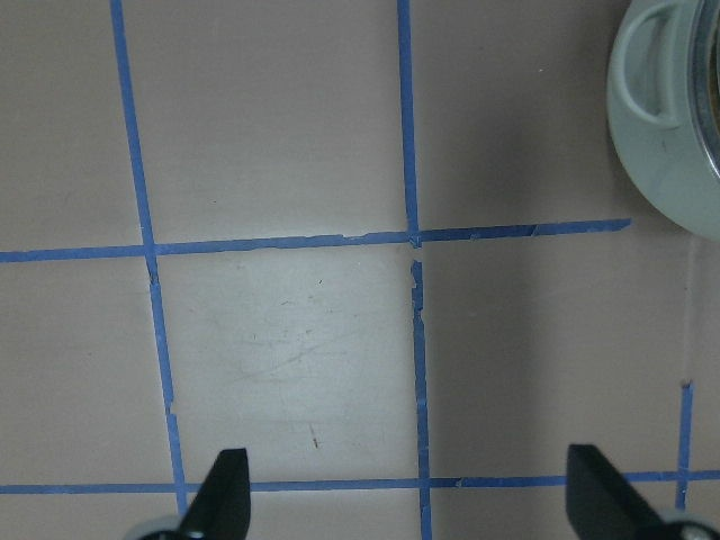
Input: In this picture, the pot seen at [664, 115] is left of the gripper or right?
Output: Right
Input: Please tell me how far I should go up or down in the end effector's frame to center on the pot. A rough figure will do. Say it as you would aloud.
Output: Up fourteen centimetres
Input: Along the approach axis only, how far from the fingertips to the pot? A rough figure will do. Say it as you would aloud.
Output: Seventeen centimetres
